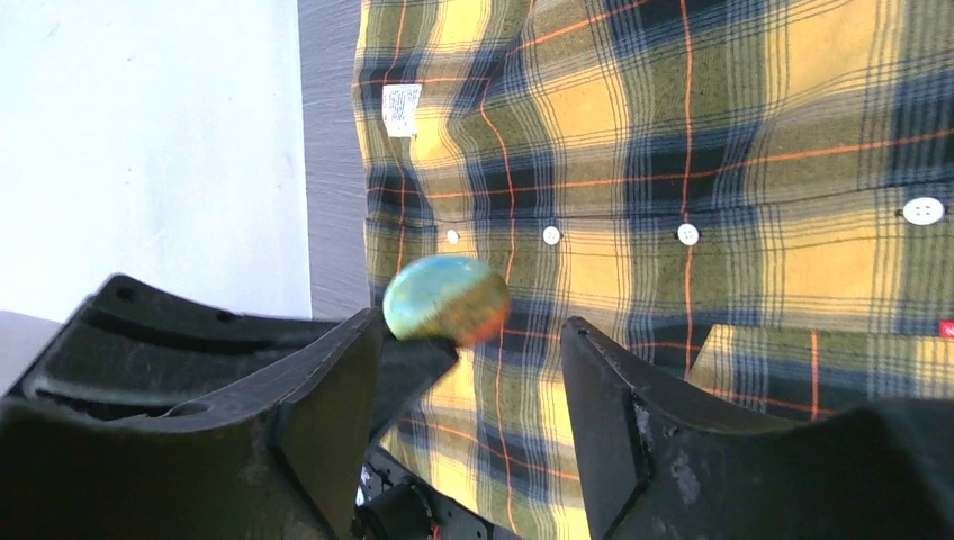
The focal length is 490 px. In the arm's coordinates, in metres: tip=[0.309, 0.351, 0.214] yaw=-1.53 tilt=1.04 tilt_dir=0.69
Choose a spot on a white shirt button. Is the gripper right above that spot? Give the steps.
White shirt button: at (923, 210)
Spot straight below the gripper: (700, 275)
Offset right in the picture: about 0.091 m
Offset up in the picture: about 0.036 m
Picture right, in the arm's axes = (cos(yaw), sin(yaw)) = (cos(-1.53), sin(-1.53)) = (0.041, -0.999)
Picture up, in the arm's axes = (-sin(yaw), cos(yaw)) = (0.999, 0.041)
Move = offset right * picture right + offset up * picture up = 0.091 * (0.041, -0.999) + 0.036 * (0.999, 0.041) = (0.040, -0.089) m
New position = tip + move = (0.309, 0.351) + (0.040, -0.089) = (0.349, 0.262) m
Distance to move = sqrt(0.040^2 + (-0.089)^2) = 0.098 m
Lined up (within 0.02 m)? 0.098 >= 0.02, so no
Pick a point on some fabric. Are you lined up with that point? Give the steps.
Fabric: at (737, 117)
Spot straight below the gripper: (700, 275)
Offset right in the picture: about 0.012 m
Offset up in the picture: about 0.087 m
Picture right, in the arm's axes = (cos(yaw), sin(yaw)) = (cos(-1.53), sin(-1.53)) = (0.041, -0.999)
Picture up, in the arm's axes = (-sin(yaw), cos(yaw)) = (0.999, 0.041)
Move = offset right * picture right + offset up * picture up = 0.012 * (0.041, -0.999) + 0.087 * (0.999, 0.041) = (0.087, -0.008) m
New position = tip + move = (0.309, 0.351) + (0.087, -0.008) = (0.396, 0.343) m
Distance to move = sqrt(0.087^2 + (-0.008)^2) = 0.087 m
Lined up (within 0.02 m)? 0.087 >= 0.02, so no
